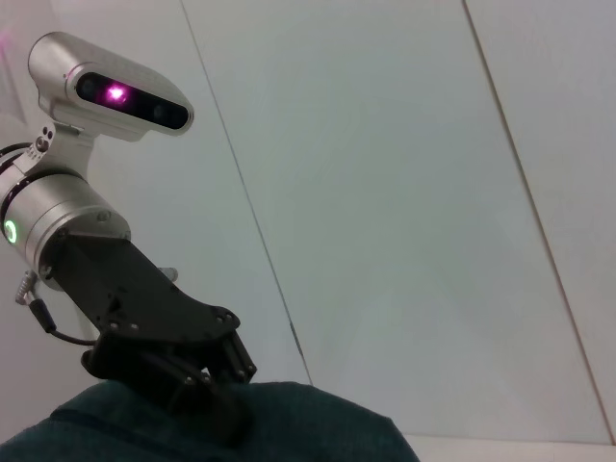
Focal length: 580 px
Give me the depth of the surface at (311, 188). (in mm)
662
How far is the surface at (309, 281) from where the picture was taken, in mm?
708
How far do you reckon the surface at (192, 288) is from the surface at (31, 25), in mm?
628
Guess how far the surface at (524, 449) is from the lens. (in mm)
538
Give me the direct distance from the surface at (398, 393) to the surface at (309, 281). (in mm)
166
